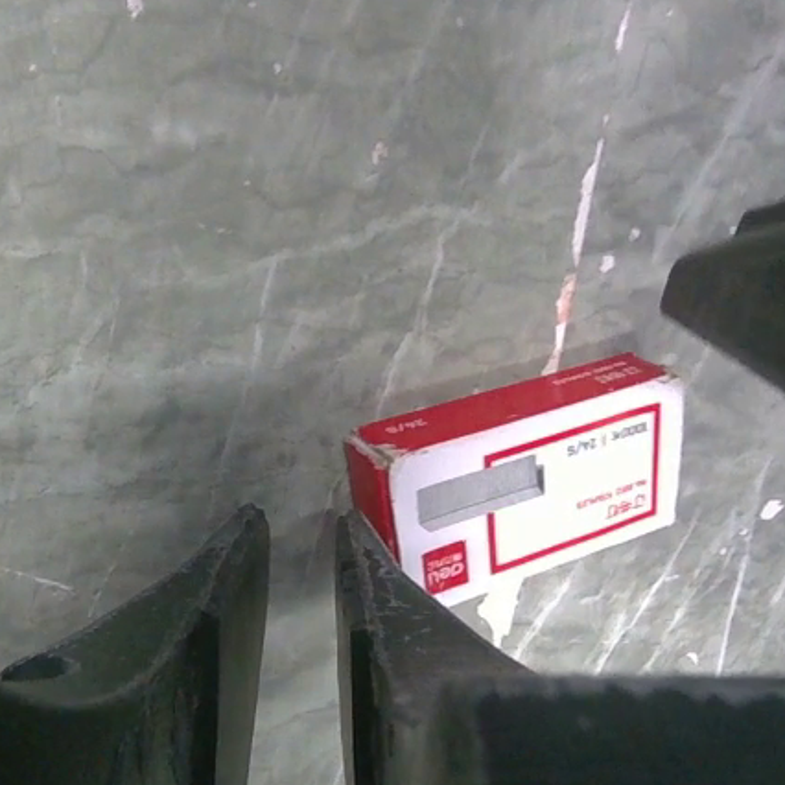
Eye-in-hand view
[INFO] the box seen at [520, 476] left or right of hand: right
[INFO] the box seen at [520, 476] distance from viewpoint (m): 0.16
